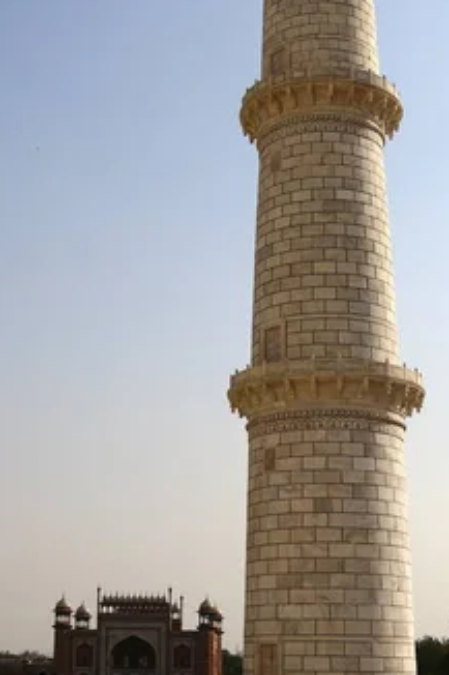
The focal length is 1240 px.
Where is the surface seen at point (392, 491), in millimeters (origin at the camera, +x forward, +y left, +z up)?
(25886, -3469, -3186)

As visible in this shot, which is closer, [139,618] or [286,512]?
[286,512]

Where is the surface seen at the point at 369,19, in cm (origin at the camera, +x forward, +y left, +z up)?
(2857, -337, 739)

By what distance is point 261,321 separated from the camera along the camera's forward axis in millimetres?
27046

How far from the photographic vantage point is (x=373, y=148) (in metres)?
27.9

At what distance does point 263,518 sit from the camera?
25.8m

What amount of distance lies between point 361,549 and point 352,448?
2052mm

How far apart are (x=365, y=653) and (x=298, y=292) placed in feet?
24.4

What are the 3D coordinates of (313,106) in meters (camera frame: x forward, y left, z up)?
(27.29, -1.98, 5.12)

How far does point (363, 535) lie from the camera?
25133 millimetres

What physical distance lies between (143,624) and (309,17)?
5185 cm

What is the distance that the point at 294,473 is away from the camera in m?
25.5

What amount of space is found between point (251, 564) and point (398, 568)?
9.86 ft

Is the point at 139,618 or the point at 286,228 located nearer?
the point at 286,228

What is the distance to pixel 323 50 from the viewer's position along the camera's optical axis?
90.4ft

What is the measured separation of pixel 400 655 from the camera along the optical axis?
82.7 ft

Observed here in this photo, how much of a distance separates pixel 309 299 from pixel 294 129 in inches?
158

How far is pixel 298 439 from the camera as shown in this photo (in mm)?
25720

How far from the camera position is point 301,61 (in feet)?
90.6

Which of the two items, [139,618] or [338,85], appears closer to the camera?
[338,85]

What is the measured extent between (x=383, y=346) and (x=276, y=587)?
5.53 m
